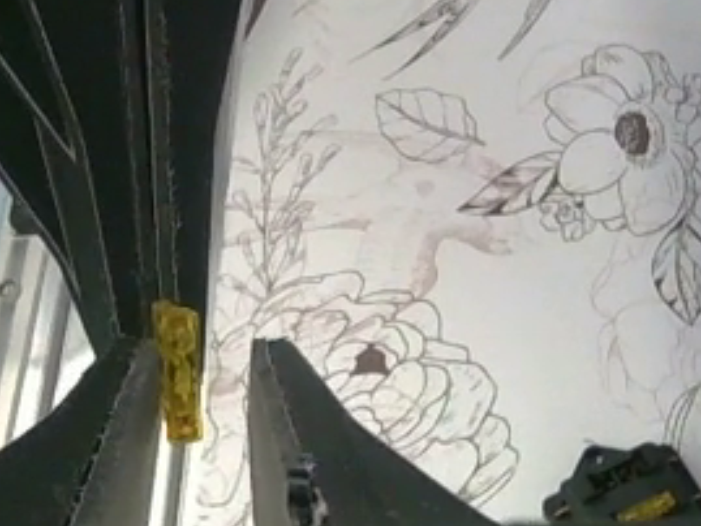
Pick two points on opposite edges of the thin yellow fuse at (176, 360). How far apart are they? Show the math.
Actual size ≈ 2.0 cm
Opposite edges: (175, 305), (178, 440)
Size in pixels = √((178 − 175)² + (440 − 305)²) = 135 px
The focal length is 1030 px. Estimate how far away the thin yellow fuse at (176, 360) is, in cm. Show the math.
Depth = focal length × actual size ÷ size in pixels = 1030 × 2.0 ÷ 135 = 15.3 cm
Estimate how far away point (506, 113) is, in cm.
47.4
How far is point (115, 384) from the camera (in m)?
0.117
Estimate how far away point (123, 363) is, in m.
0.125
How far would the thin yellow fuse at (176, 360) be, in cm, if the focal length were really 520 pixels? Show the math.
Depth = focal length × actual size ÷ size in pixels = 520 × 2.0 ÷ 135 = 7.7 cm
